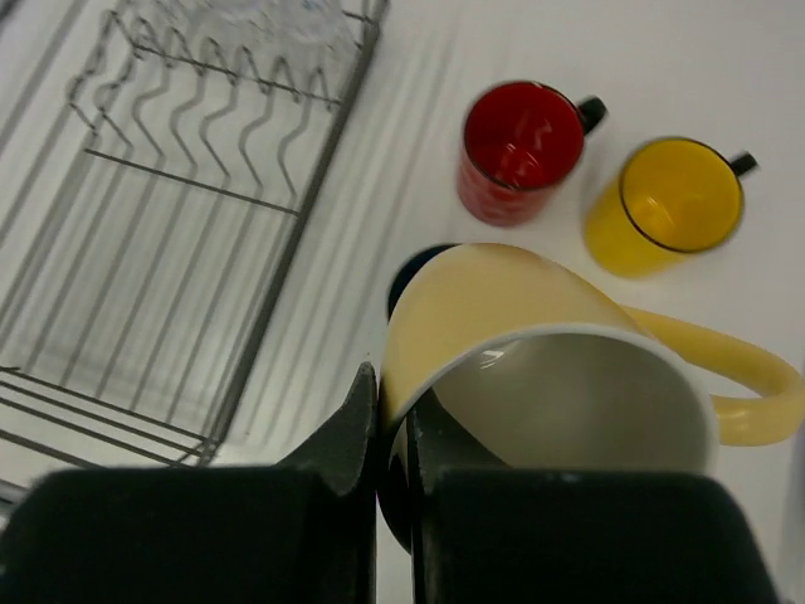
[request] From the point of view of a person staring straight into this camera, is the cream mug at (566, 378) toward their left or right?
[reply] left
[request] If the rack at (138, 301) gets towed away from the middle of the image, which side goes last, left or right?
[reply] right
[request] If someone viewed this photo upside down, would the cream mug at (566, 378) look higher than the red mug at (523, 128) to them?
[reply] yes
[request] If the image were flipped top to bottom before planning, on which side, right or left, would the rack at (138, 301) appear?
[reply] left
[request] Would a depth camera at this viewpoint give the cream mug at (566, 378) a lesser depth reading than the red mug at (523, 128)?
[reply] yes
